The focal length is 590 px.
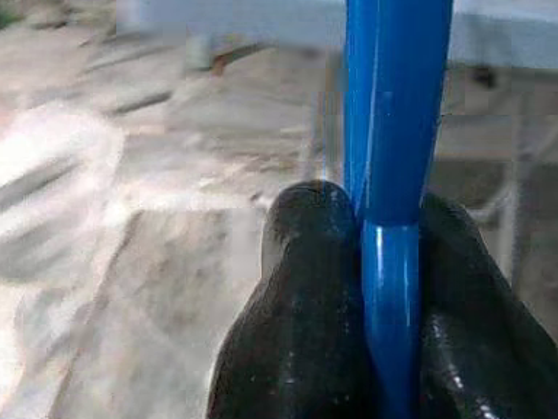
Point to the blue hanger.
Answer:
(401, 25)

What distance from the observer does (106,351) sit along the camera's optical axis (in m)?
1.096

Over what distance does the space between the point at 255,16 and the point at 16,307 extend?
92.3 cm

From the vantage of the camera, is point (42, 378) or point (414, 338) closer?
point (414, 338)

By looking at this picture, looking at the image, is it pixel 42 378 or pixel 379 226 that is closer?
pixel 379 226

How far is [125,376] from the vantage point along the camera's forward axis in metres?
1.057

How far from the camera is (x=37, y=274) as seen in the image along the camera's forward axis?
123.6cm

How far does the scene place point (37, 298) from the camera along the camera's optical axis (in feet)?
3.886

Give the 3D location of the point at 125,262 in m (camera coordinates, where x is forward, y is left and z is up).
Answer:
(1.273, 0.319, -0.109)

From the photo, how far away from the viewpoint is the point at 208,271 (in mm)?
1264

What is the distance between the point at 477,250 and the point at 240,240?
127.6 cm

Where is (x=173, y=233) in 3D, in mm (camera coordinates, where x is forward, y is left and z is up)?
(1354, 235, -52)

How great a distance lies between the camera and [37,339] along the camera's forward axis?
3.645ft

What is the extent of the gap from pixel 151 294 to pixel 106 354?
15.5 cm

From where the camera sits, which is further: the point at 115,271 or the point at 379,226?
the point at 115,271

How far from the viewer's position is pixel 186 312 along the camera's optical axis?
1.176m

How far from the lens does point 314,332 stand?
0.201 ft

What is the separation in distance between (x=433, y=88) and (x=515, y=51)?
452 mm
